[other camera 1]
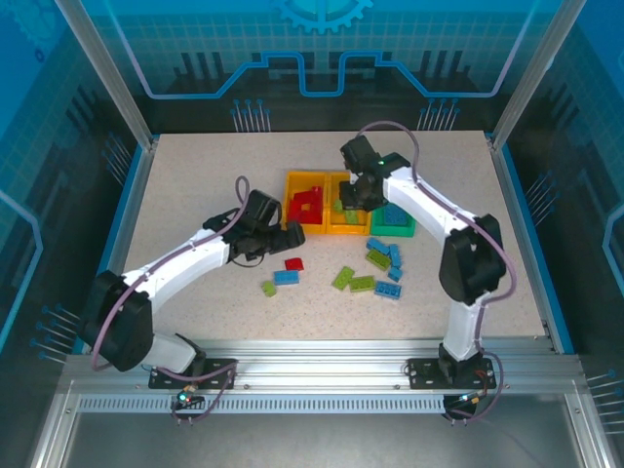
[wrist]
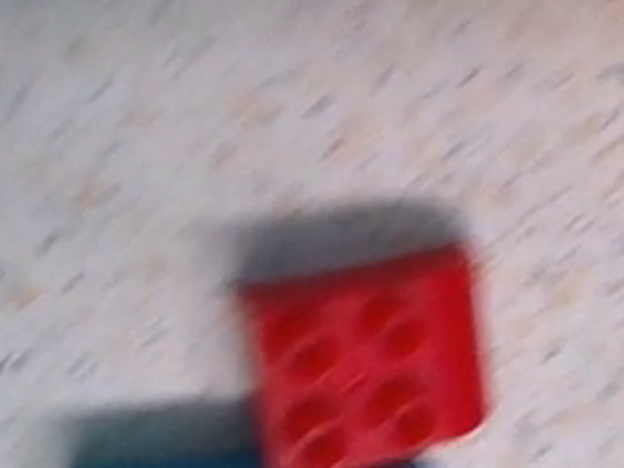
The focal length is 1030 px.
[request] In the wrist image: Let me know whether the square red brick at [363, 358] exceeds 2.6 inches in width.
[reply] nope
